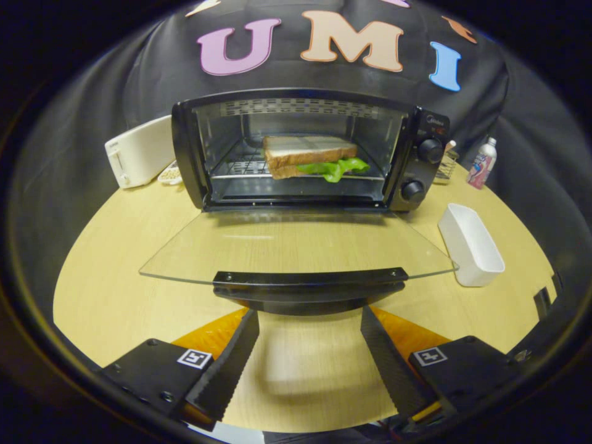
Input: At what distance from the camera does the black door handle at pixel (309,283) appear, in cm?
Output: 12.0 cm
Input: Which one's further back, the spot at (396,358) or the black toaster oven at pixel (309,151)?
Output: The black toaster oven at pixel (309,151)
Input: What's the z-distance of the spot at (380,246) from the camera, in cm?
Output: 25.0 cm
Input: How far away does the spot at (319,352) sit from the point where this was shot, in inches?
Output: 5.9 in
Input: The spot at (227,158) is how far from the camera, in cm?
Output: 30.8 cm
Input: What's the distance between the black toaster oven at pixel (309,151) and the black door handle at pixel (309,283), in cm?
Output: 17.7 cm
